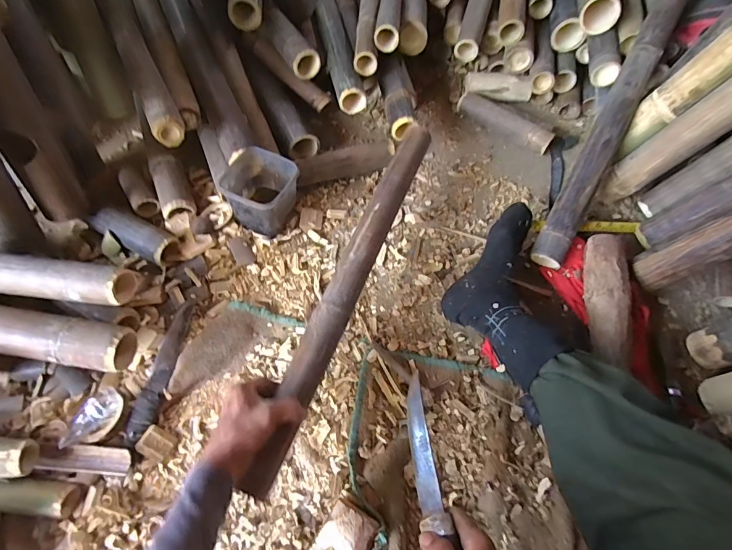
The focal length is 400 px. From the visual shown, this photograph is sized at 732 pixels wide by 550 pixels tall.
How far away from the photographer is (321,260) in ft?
2.485

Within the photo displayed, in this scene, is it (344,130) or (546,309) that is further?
(344,130)

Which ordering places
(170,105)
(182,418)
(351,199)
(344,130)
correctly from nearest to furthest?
(182,418)
(170,105)
(351,199)
(344,130)

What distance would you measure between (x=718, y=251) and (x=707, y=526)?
0.401 meters

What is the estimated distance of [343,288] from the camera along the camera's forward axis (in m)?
0.590

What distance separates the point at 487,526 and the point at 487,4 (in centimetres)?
105.0

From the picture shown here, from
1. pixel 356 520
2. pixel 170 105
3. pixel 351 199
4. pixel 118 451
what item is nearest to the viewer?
pixel 356 520

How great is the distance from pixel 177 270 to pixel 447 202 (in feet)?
1.784

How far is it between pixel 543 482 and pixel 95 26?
1174 millimetres

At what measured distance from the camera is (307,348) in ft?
1.787

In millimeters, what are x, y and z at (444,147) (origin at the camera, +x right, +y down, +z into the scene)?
(180, -291, 906)

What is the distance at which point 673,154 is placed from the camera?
683 mm

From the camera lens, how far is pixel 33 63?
668mm

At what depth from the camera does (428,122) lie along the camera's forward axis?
941 mm

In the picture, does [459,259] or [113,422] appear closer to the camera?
[113,422]

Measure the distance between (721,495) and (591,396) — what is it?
0.448ft

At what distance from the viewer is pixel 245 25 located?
0.829 meters

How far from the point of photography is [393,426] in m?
0.605

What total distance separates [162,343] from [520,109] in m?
0.904

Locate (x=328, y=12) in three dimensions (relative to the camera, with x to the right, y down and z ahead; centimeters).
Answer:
(-8.9, -61.7, 93.4)

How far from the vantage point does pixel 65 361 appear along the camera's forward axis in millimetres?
546

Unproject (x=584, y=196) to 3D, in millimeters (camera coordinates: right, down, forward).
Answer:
(394, -141, 715)

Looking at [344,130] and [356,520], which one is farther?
[344,130]
